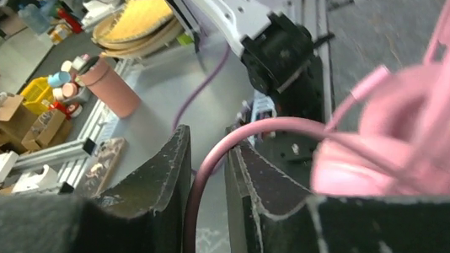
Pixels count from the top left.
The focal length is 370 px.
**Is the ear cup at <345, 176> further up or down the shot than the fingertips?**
Down.

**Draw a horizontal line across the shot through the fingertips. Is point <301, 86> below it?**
No.

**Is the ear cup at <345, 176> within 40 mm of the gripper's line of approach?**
No.

